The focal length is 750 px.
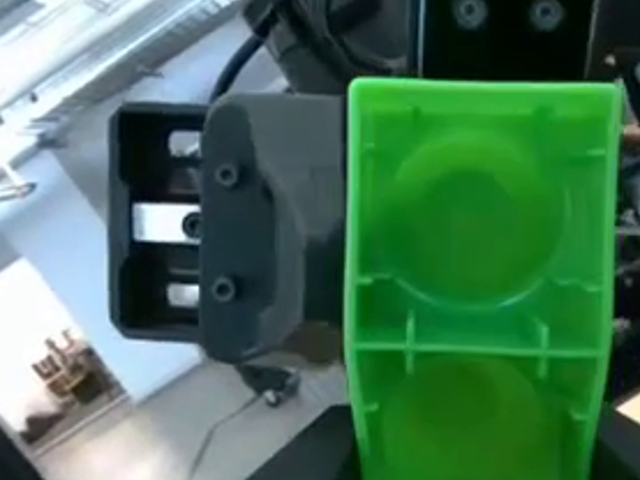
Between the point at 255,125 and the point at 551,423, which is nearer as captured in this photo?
the point at 551,423

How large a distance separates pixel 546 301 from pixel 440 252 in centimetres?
1.4

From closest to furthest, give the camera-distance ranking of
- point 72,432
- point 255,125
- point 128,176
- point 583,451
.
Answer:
point 583,451
point 255,125
point 128,176
point 72,432

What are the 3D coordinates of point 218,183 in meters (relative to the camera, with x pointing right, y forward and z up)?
(-0.022, 0.166, 0.012)

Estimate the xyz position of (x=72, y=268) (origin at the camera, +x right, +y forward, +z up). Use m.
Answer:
(-1.618, 5.090, -0.203)

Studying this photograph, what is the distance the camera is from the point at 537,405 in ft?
0.29

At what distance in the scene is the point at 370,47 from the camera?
10.11 inches

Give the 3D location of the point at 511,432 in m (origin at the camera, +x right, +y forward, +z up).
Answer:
(0.024, 0.089, -0.024)

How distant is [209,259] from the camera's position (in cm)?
16.7

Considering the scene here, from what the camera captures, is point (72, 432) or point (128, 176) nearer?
point (128, 176)

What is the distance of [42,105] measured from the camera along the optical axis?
484.2 centimetres

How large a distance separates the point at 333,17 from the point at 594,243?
0.621 feet

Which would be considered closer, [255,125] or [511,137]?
[511,137]

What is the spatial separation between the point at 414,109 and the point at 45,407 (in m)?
5.35

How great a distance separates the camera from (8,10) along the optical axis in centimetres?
388.5

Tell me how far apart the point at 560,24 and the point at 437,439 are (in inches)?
5.23

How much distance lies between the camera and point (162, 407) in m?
5.22

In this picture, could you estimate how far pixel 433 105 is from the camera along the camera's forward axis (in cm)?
8.9

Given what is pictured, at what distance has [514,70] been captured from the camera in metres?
0.19

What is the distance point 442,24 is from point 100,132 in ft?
16.97

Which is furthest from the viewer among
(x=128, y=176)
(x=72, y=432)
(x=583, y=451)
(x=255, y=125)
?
(x=72, y=432)

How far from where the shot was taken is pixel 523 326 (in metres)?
0.09

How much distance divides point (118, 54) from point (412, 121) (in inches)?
191.29
